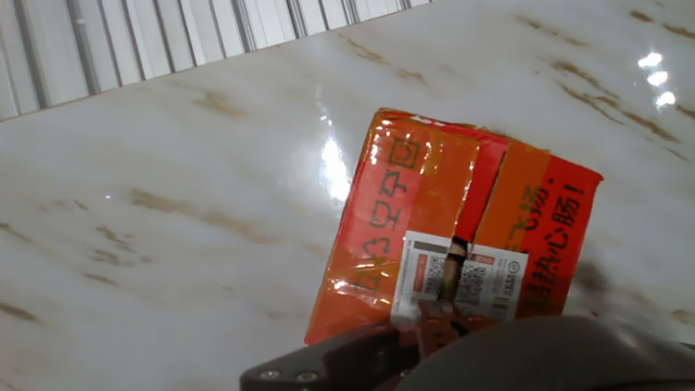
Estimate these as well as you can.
How far into the scene is the spot at pixel 556,179, counting from the camera (cm)? Leave out the unit. 25.4
Where along the depth axis is the spot at pixel 16,133, counting from the camera (cm)? Leave out the unit. 41.4
depth of the spot at pixel 13,225
Measure in cm. Leave out the unit. 41.1
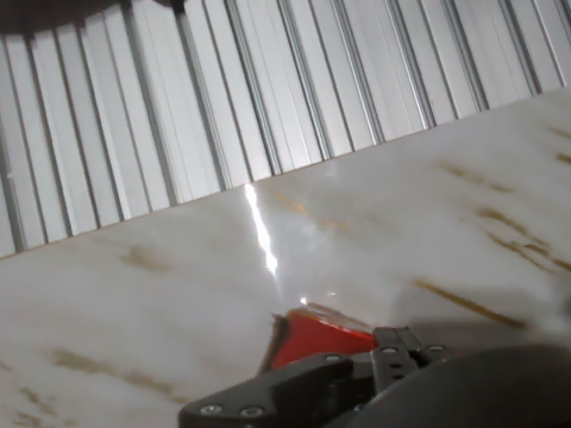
How far into the scene is the spot at pixel 278,174, counting from the camera (cm)? Leave out the unit. 45.8
Where along the depth axis is the spot at pixel 510,250, counting from the camera (cm)? Leave out the unit. 43.2
depth of the spot at pixel 208,163
Measure in cm. Leave out the unit. 46.4
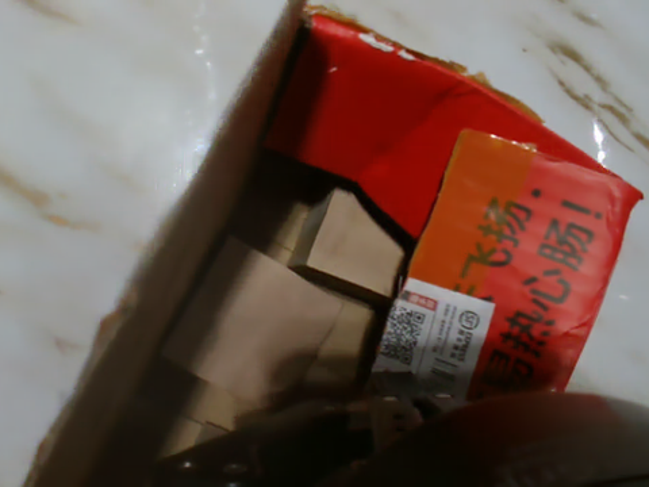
How far into the scene is the spot at pixel 453,230, counting from the camera (cm)? Leave out the unit. 21.7
Where along the depth axis is the spot at pixel 69,315, counting from the camera (cm)? Leave out the unit. 30.9
depth of the spot at pixel 66,110
Measure in cm. Leave out the unit. 31.4
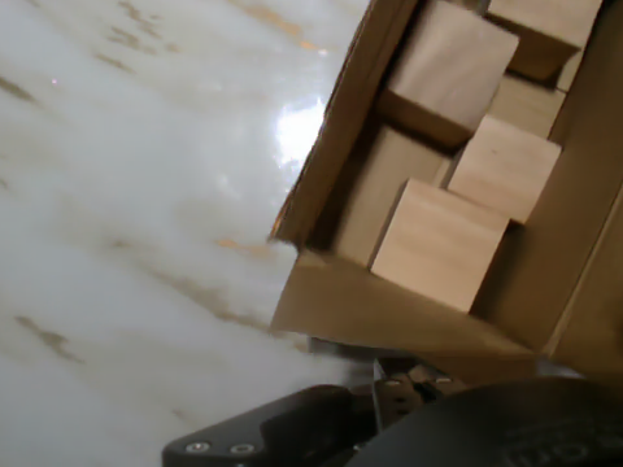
How far into the scene is the spot at pixel 107,178, counting from the camera (cm)? Leave out the unit. 40.6
Where along the depth axis is the spot at pixel 249,230, counting from the camera (cm)? Leave out the unit. 40.4
depth of the spot at pixel 569,276
Measure in cm. Leave out the unit. 27.1
